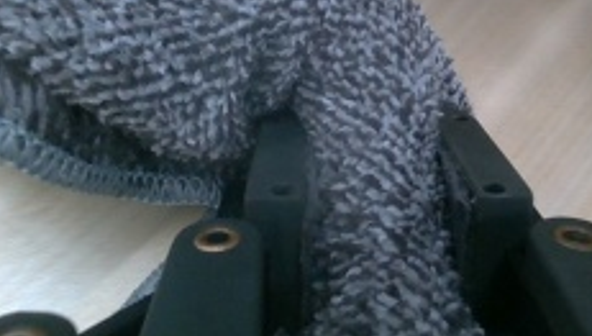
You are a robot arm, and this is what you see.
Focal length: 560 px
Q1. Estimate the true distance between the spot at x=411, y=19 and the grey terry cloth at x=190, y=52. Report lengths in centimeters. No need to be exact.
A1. Approx. 4cm

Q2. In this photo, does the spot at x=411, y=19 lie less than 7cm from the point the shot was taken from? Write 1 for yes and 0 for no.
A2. 0

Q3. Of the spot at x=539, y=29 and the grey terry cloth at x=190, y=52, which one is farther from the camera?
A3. The spot at x=539, y=29

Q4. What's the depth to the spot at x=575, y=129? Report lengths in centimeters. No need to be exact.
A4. Approx. 15cm

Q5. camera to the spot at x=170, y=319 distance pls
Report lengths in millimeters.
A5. Approx. 58mm

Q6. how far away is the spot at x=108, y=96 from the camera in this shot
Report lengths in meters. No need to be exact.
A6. Approx. 0.07m

